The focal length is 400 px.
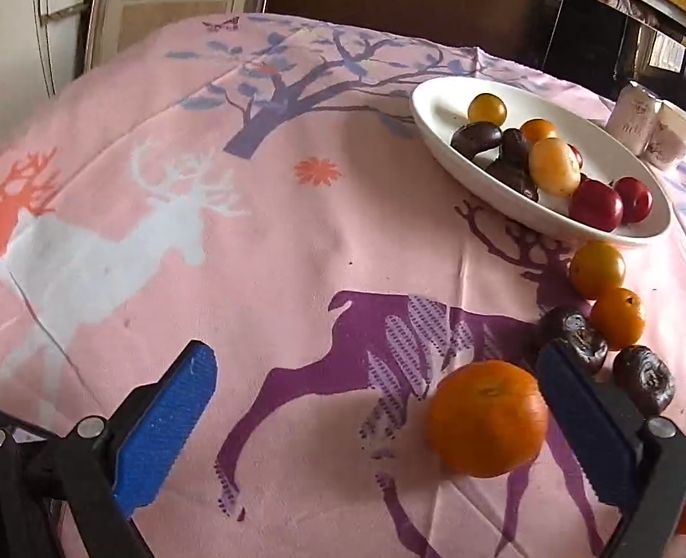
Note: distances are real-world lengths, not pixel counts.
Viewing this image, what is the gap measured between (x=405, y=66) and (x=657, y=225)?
35.2cm

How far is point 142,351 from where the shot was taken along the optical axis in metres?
0.16

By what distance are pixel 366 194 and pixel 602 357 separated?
0.568 feet

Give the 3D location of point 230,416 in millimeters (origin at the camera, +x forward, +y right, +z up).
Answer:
(148, -46, -56)

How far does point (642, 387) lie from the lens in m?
0.15

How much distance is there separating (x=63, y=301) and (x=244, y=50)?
38.5cm

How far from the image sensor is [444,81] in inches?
13.27

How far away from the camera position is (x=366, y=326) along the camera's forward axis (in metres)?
0.19

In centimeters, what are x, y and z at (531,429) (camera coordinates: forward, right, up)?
(12.2, 6.5, -5.5)

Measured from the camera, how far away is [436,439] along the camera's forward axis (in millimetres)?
138

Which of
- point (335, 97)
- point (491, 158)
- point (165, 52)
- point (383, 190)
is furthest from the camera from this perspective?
point (165, 52)

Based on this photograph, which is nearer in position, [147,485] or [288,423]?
[147,485]

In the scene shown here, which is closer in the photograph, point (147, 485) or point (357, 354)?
point (147, 485)

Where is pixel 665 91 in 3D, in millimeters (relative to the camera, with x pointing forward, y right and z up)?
(866, 1064, 592)

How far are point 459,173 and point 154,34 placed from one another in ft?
1.52

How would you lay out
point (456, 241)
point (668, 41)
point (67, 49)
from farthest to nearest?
point (67, 49) → point (668, 41) → point (456, 241)

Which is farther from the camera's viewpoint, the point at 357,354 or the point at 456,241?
the point at 456,241

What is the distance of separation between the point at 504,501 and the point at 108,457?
0.468 ft

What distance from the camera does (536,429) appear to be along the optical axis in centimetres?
12.3

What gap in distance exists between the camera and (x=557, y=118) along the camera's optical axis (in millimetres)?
363

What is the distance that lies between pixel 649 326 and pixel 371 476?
20.9 cm

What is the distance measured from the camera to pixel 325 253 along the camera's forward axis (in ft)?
0.70

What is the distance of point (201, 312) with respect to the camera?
0.583ft
